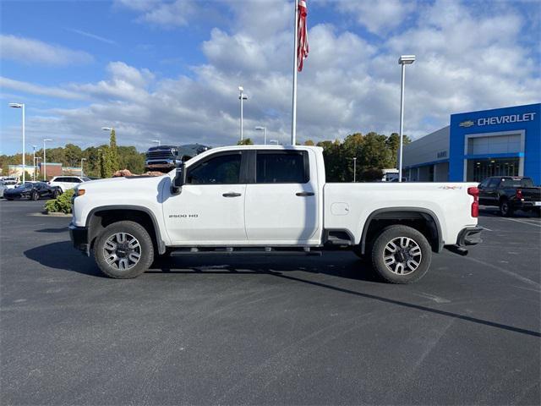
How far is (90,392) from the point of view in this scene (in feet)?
10.3

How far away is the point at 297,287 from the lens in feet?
19.8

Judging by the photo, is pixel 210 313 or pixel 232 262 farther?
pixel 232 262

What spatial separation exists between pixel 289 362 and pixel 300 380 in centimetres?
32

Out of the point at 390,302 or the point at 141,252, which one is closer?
the point at 390,302

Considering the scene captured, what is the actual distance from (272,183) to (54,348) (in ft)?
11.6

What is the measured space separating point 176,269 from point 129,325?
258cm

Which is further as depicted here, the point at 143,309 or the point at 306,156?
the point at 306,156

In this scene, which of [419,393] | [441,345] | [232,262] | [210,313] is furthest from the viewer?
[232,262]

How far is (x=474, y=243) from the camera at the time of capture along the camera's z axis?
614cm

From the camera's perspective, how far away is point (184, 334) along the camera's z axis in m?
4.26

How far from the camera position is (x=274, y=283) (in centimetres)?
621

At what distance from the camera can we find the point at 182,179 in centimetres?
613

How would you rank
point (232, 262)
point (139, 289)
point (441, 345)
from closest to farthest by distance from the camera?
point (441, 345), point (139, 289), point (232, 262)

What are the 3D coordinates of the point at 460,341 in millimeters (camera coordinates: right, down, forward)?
(1907, 1389, 4129)

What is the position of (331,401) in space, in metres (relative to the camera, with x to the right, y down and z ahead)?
(0.46, 1.47, 3.05)

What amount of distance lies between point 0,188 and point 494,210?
116ft

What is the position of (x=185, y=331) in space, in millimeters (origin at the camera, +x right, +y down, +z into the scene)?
(-894, 1356, 4324)

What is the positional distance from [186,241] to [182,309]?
1.53 meters

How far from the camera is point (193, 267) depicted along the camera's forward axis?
284 inches

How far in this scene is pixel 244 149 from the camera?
6418mm

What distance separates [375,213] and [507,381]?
3.05 meters

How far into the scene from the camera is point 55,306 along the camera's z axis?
514 centimetres
